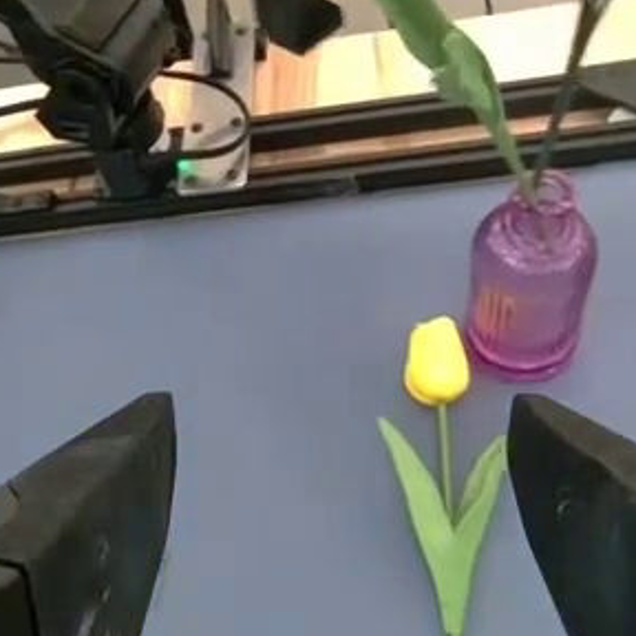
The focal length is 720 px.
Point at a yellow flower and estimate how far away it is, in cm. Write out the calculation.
Location: (440, 365)
Edges: (438, 316), (438, 405)
Span in the image = 405 - 316 = 89 px
Real span: about 4.9 cm
Distance = focal length * real span / span in the image = 720 * 4.9 / 89 = 39.6 cm
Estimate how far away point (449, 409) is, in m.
0.409
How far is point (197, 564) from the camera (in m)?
0.386
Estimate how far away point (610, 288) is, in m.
0.433
